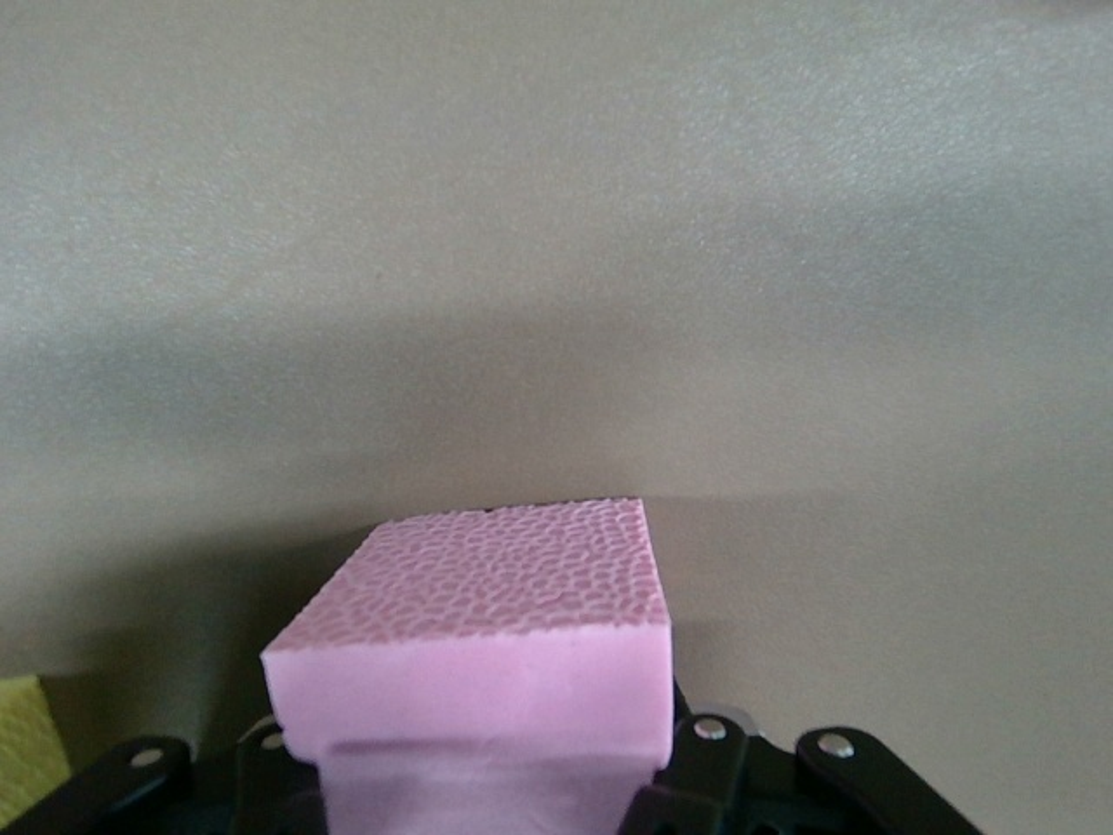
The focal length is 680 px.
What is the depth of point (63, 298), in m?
0.15
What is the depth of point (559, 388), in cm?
15.0
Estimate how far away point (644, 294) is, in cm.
14.5
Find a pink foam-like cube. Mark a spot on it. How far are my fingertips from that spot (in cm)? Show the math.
Where the fingertips would meet: at (516, 665), depth: about 16.4 cm
Pink foam-like cube: at (496, 630), depth: about 9.3 cm
Ahead = object depth - fingertip depth = 9.3 - 16.4 = -7.1 cm
Right of the fingertips: about 0.2 cm
Down from the fingertips: about -3.1 cm
Distance = sqrt(ahead^2 + right^2 + down^2) = sqrt((-7.1)^2 + 0.2^2 + (-3.1)^2) = 7.7 cm
